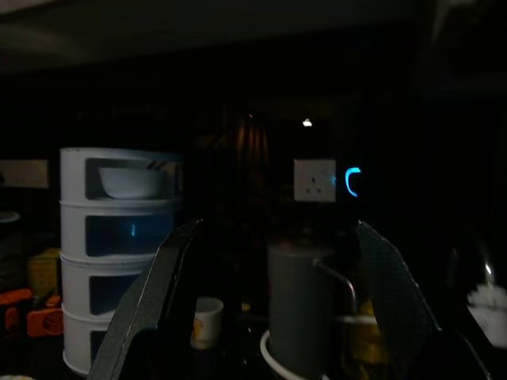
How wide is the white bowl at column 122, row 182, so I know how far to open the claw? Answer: 5.5 centimetres
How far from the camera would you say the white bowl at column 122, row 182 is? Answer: 57.1 centimetres
